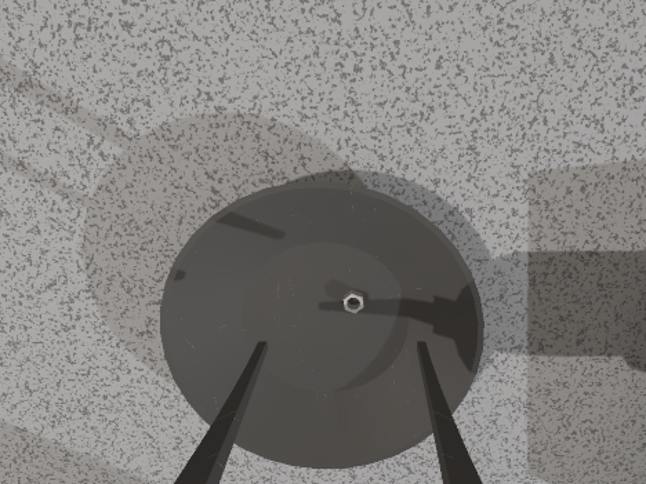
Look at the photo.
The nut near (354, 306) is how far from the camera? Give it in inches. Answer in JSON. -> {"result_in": 9}
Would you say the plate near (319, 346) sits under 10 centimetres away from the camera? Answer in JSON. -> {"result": false}
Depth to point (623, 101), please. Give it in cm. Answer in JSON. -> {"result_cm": 18}
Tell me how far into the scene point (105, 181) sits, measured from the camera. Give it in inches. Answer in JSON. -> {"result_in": 9}
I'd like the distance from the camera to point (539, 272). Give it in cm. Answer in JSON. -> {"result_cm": 21}
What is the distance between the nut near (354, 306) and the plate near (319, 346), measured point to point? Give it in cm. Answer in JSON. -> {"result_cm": 3}
